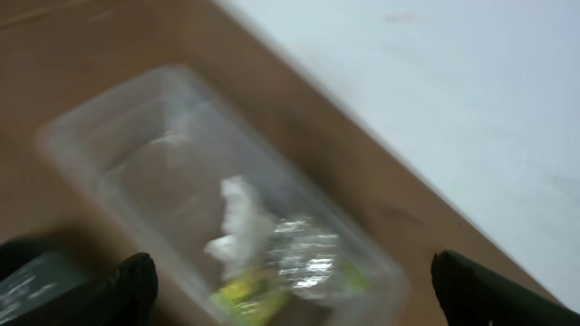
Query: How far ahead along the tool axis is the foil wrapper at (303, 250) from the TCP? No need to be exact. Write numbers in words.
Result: Sixteen centimetres
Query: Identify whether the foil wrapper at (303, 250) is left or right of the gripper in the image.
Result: Right
